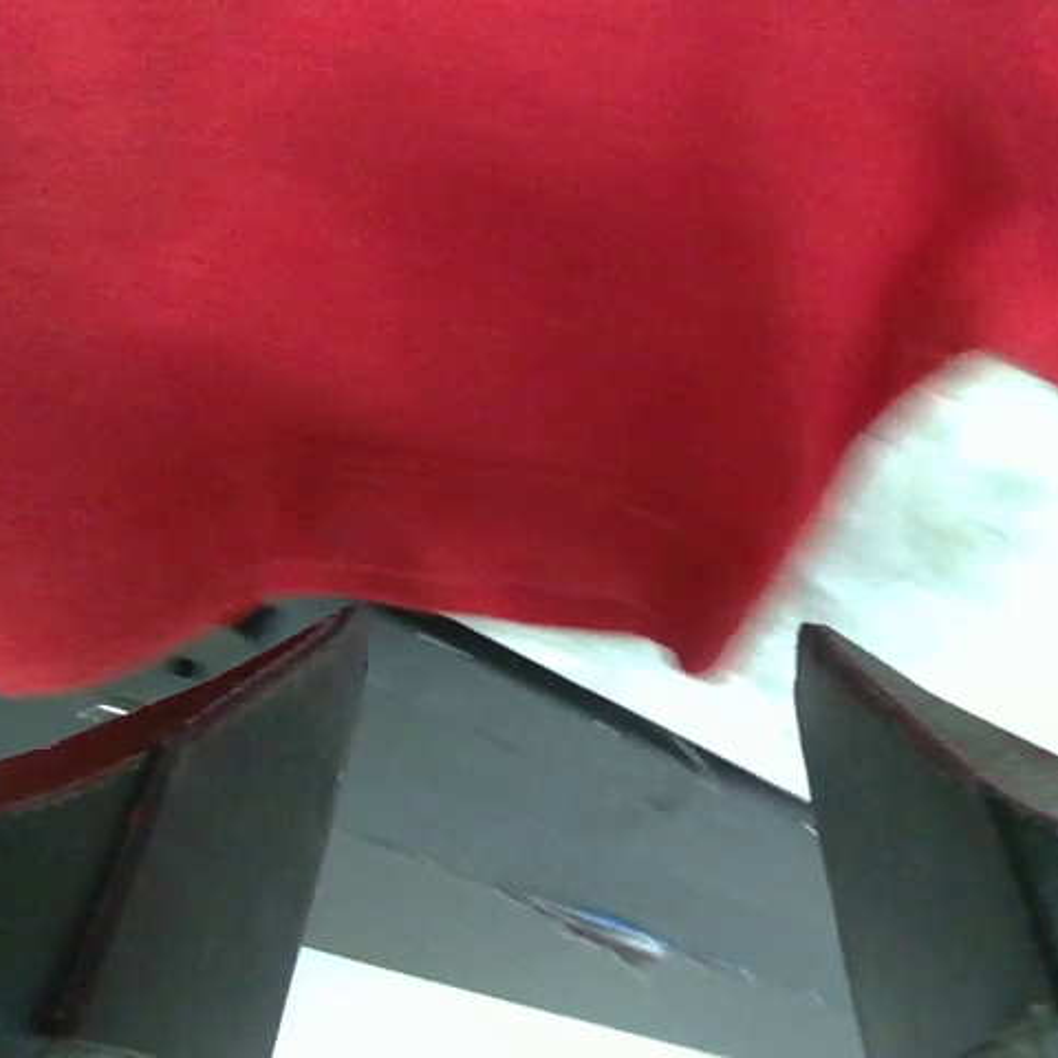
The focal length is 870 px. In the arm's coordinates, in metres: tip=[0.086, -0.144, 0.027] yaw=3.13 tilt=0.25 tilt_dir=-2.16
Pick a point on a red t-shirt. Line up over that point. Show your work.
Red t-shirt: pixel (470, 307)
Spot straight below the gripper: (568, 565)
Offset right in the picture ~ -0.014 m
Offset up in the picture ~ 0.051 m
Picture right, in the arm's axes = (cos(yaw), sin(yaw)) = (cos(3.13), sin(3.13)) = (-1.000, 0.012)
Picture up, in the arm's axes = (-sin(yaw), cos(yaw)) = (-0.012, -1.000)
Move = offset right * picture right + offset up * picture up = -0.014 * (-1.000, 0.012) + 0.051 * (-0.012, -1.000) = (0.013, -0.051) m
Target = tip + move = (0.086, -0.144) + (0.013, -0.051) = (0.099, -0.195) m
Distance to move = sqrt(0.013**2 + (-0.051)**2) = 0.053 m
Lined up already (within 0.02 m)? 0.053 >= 0.02, so no
